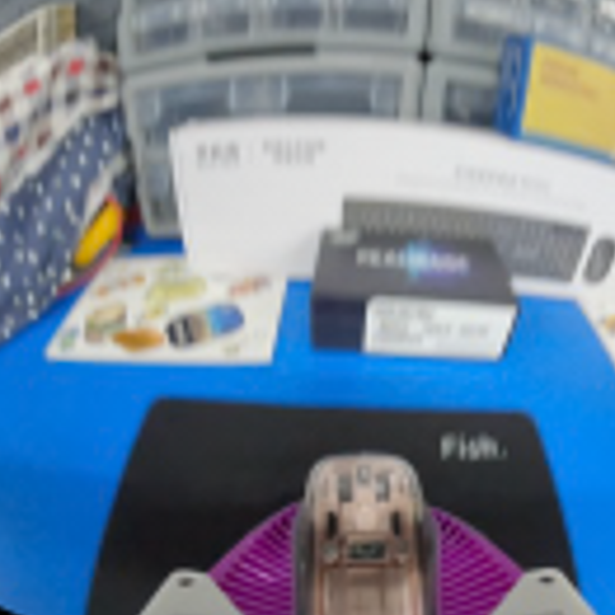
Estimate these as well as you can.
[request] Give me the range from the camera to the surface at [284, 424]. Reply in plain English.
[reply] It's about 249mm away.
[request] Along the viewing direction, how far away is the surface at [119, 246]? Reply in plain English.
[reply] Somewhere near 444mm.
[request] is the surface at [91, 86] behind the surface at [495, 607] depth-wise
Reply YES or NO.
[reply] YES
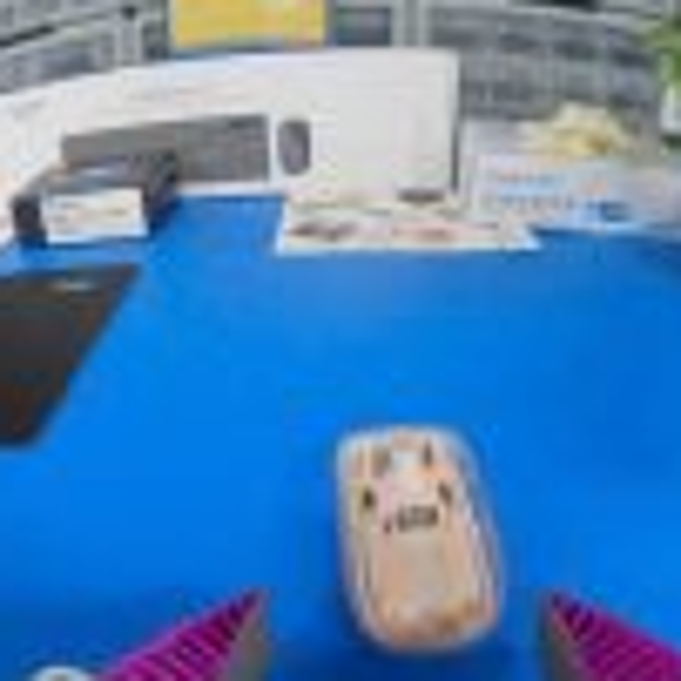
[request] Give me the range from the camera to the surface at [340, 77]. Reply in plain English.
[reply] It's about 500mm away.
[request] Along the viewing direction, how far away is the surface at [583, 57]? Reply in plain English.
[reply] Somewhere near 531mm.
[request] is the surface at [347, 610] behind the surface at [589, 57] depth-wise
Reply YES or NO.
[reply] NO
